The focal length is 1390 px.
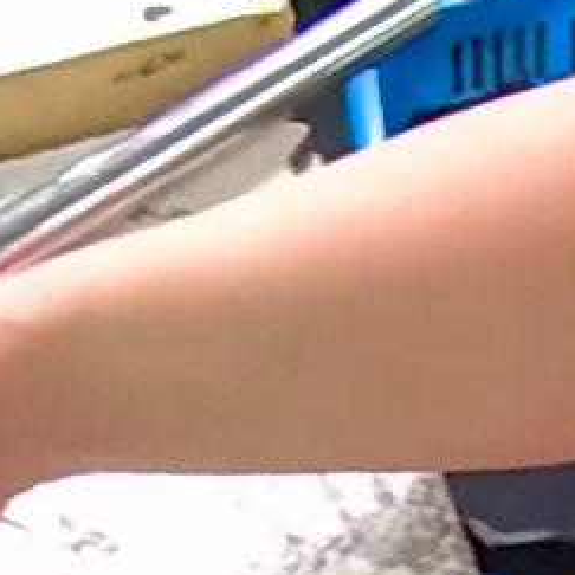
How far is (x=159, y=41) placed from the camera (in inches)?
18.64

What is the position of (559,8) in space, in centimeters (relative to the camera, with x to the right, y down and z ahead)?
(20.0, -20.5, 103.2)

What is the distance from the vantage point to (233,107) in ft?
1.535

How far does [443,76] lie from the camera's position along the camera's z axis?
3.453 ft

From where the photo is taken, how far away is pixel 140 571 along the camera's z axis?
15.18 inches

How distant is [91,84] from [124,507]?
0.157 m

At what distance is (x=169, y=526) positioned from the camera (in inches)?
15.48

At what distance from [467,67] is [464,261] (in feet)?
2.446

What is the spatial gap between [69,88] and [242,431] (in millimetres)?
182

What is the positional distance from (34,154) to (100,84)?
1.32 inches

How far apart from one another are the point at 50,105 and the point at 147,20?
0.044 metres

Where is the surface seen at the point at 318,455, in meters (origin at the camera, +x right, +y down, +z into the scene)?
(0.008, 0.042, 0.347)

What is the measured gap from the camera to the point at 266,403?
0.336 metres

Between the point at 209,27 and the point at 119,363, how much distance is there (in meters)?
0.184

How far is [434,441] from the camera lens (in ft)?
1.144

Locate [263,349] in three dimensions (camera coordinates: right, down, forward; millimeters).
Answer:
(-6, 15, 329)

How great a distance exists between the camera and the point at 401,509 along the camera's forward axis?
0.389 meters

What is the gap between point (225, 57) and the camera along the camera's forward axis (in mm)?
483
